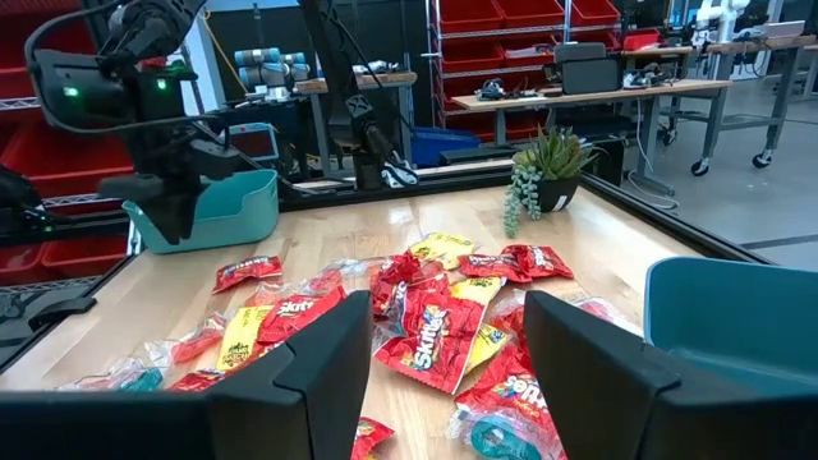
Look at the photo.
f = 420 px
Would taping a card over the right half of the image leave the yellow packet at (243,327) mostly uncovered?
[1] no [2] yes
2
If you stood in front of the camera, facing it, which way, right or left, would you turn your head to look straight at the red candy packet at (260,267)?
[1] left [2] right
2
